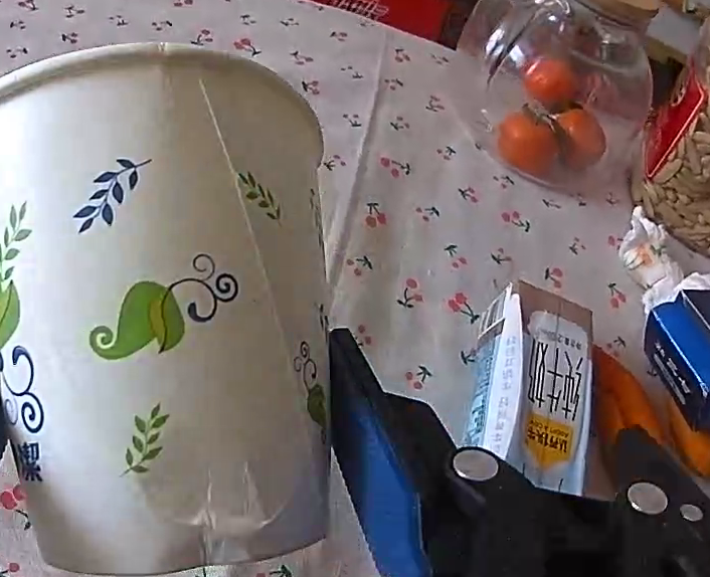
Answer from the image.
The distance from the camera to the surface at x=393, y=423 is 9.5 cm.
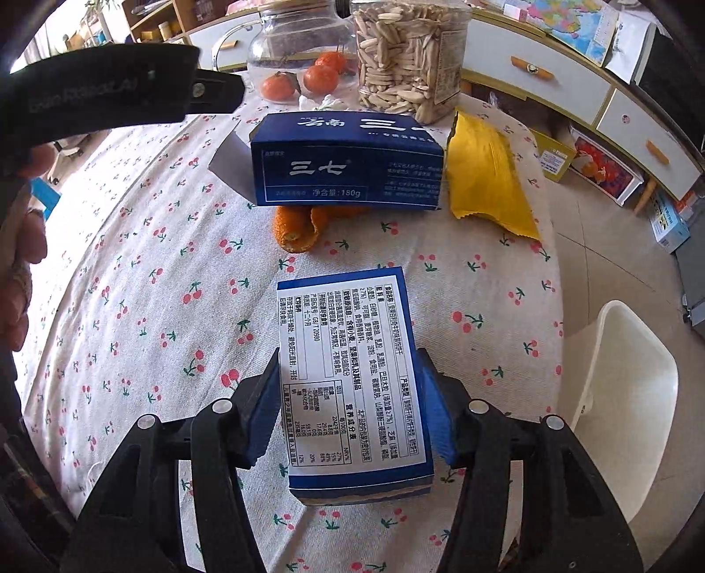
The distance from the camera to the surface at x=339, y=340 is 10.8 cm.
